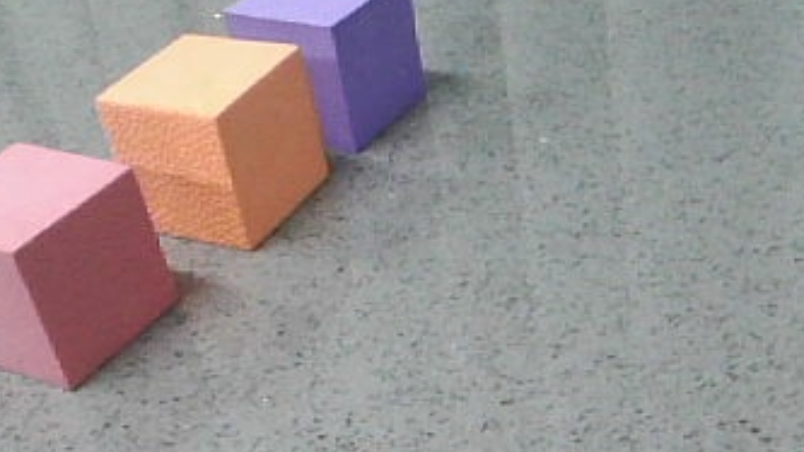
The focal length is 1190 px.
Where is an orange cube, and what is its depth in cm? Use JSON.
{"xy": [213, 119], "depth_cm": 44.8}
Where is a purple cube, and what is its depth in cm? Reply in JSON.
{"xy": [348, 15], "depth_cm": 50.5}
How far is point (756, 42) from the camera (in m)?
0.57
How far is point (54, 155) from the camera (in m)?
0.44
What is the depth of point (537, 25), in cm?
61.7
